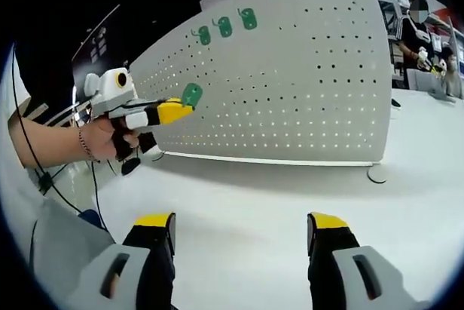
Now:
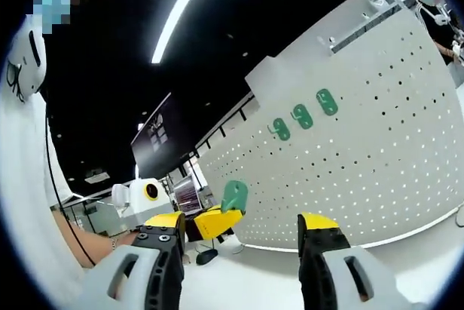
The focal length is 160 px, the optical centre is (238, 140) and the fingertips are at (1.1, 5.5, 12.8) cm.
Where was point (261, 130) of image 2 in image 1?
[187, 35]
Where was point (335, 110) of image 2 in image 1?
[254, 26]
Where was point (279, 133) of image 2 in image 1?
[201, 38]
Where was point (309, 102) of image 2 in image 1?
[234, 16]
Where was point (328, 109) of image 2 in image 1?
[248, 24]
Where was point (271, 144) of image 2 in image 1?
[193, 47]
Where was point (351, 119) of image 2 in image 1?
[274, 41]
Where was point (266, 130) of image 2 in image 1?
[190, 33]
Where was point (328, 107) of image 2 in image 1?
[249, 22]
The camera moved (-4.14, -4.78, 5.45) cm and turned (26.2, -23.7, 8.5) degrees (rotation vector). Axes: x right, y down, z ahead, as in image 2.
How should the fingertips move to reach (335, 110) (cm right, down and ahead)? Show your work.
Same point in image 1: (254, 26)
Lens distortion: too large to triangulate
Estimated depth ≈ 21.9 cm
Right of the camera ≈ 15.5 cm
Down from the camera ≈ -4.8 cm
From the fingertips = (right, down, depth) − fingertips = (15.5, -4.8, 21.9) − (1.1, 5.5, 12.8) = (14.4, -10.3, 9.1) cm
Is that point where the fingertips would close? no
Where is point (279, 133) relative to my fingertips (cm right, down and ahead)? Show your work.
Same point in image 1: (201, 38)
Lens distortion: too large to triangulate
Estimated depth ≈ 30.6 cm
Right of the camera = (x − centre x) × depth ÷ focal length = (279 − 238) × 30.6 ÷ 160 = 7.8 cm
Down from the camera = (y − centre y) × depth ÷ focal length = (133 − 140) × 30.6 ÷ 160 = -1.3 cm
From the fingertips = (right, down, depth) − fingertips = (7.8, -1.3, 30.6) − (1.1, 5.5, 12.8) = (6.7, -6.8, 17.8) cm
Is that point where the fingertips would close? no
